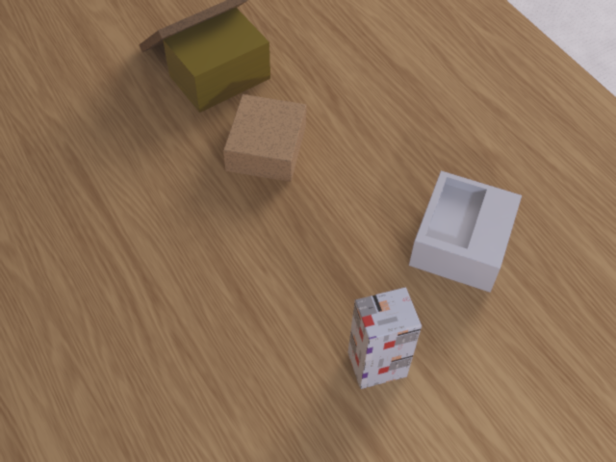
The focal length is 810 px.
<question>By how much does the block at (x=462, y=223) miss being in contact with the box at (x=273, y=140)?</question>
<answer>17 cm</answer>
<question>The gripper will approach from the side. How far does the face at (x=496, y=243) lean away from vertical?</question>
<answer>90 deg</answer>
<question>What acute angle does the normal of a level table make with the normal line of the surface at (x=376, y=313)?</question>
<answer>0 deg</answer>
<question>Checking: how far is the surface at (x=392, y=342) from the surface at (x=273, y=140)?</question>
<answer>32 cm</answer>
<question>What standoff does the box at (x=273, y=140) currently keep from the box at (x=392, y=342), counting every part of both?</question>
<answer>23 cm</answer>
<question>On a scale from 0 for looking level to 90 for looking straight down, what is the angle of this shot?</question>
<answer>56 deg</answer>
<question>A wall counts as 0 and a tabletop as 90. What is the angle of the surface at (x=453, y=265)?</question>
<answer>0 deg</answer>
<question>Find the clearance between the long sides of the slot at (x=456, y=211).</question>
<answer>5 cm</answer>
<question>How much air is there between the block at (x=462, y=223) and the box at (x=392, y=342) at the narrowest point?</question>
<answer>10 cm</answer>
